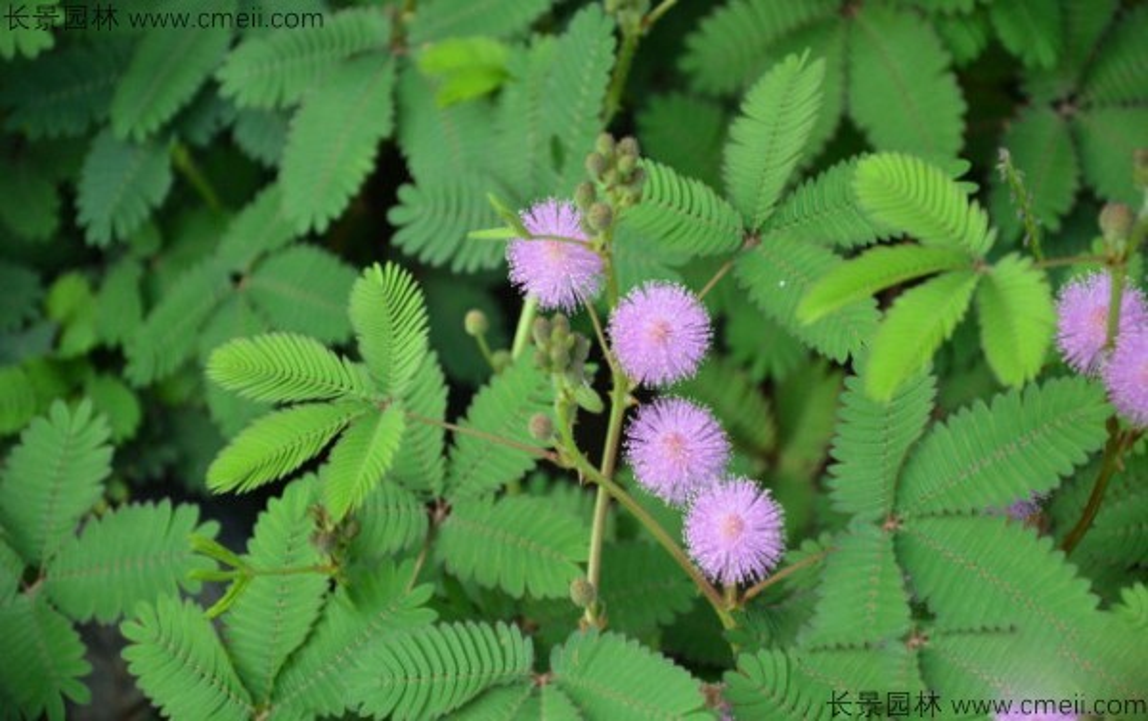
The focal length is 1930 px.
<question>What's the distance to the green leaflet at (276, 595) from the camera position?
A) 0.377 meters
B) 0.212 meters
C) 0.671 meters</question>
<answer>A</answer>
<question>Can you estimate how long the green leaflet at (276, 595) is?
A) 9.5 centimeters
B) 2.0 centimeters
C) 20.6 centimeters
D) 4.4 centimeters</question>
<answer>D</answer>
